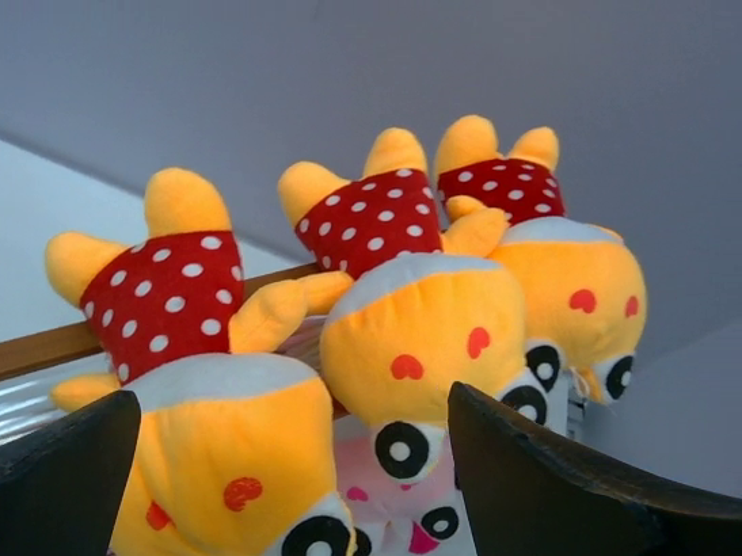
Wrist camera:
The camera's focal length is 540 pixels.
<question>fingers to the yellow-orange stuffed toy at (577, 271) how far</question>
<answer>222 mm</answer>
